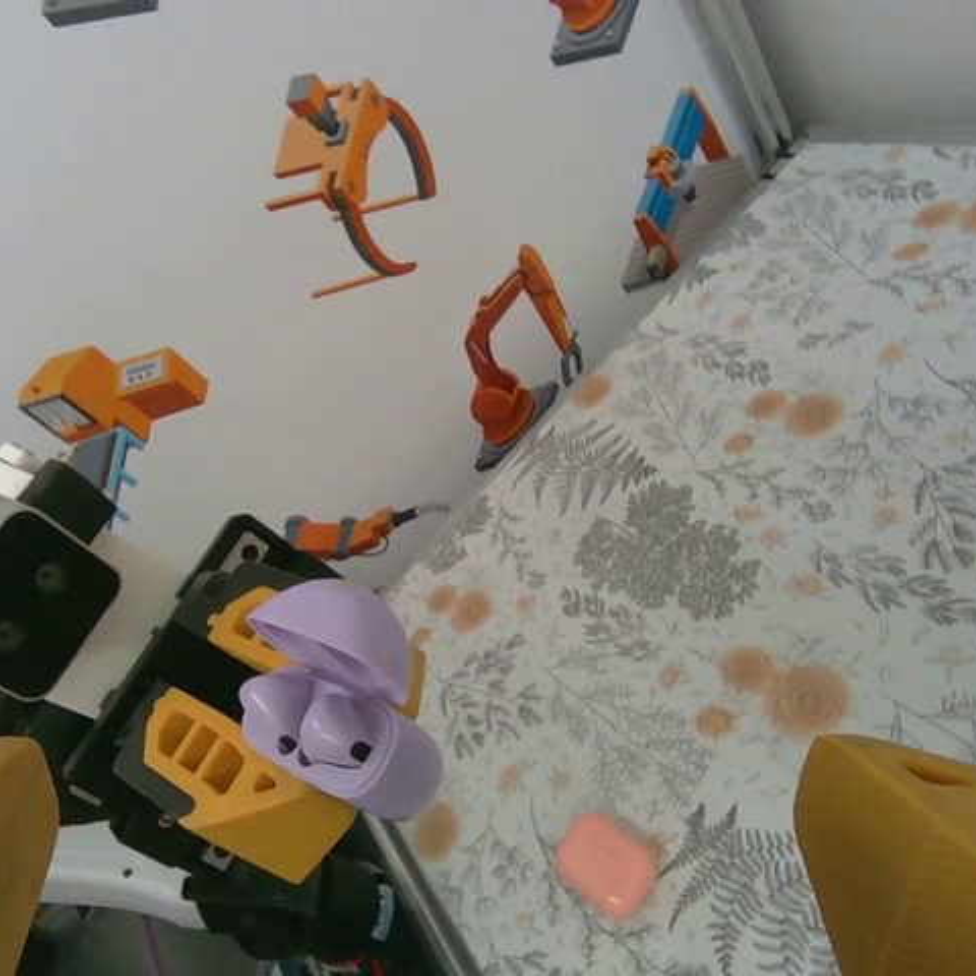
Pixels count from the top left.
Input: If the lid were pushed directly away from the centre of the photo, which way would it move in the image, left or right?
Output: left
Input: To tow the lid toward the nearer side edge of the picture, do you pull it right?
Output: no
